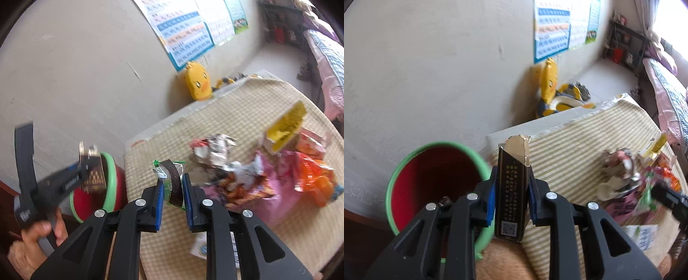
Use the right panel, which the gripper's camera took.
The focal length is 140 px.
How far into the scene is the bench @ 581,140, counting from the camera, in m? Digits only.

0.282

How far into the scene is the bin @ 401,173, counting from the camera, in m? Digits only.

0.226

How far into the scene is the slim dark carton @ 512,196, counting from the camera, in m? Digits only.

0.090

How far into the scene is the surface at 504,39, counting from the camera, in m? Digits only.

0.384

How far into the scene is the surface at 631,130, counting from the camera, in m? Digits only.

0.292

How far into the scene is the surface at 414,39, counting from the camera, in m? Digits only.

0.188

